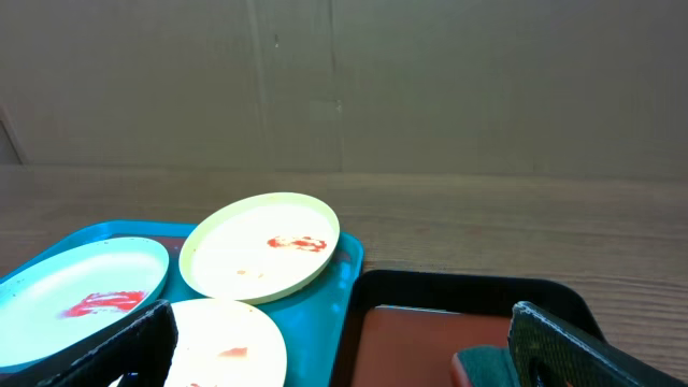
- What's the depth to the surface at x=311, y=157? Round it.
- The surface at x=311, y=157 lies at roughly 66cm from the camera.
- At what distance from the camera does the plates at x=258, y=253 appear? Round it.
- From the lens, the plates at x=258, y=253 are about 41cm away.
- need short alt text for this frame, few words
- Stained plates on a blue tray
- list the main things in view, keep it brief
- plates, blue tray, black tray, green sponge-like item, wooden table, gripper fingers
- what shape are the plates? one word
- Round
